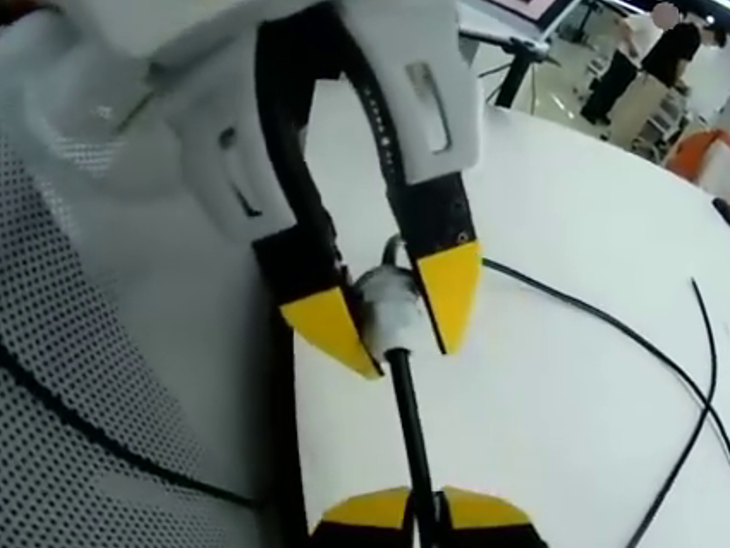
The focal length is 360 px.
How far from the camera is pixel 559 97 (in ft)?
10.217

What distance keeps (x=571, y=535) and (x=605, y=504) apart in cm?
4.0

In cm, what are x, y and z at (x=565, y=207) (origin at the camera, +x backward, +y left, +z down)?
(-39.4, -24.2, -9.1)

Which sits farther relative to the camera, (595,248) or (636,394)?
(595,248)

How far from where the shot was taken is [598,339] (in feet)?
0.886

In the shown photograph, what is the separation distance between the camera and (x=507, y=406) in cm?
22.0

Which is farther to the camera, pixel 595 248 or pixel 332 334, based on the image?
pixel 595 248

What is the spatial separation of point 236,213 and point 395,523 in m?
0.095

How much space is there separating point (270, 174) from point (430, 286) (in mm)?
60

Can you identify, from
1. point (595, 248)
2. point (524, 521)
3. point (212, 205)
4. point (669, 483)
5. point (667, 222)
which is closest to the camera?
point (524, 521)

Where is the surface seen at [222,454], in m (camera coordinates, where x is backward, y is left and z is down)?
(-0.181, 0.088, 0.099)

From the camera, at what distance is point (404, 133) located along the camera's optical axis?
0.094 metres

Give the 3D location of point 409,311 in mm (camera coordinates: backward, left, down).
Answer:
(-119, -15, 12)

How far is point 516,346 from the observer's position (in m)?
0.253

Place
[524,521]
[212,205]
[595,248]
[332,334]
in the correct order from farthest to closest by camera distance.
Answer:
[595,248] > [332,334] > [212,205] > [524,521]

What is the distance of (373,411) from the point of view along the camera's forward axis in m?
0.209

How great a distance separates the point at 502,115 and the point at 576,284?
14.33 inches

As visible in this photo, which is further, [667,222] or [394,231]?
[667,222]

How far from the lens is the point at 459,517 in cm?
8.0

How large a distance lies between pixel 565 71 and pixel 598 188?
4.523 meters

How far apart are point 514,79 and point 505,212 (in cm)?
41.8

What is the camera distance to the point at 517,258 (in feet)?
1.033

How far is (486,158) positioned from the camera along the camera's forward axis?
16.72 inches
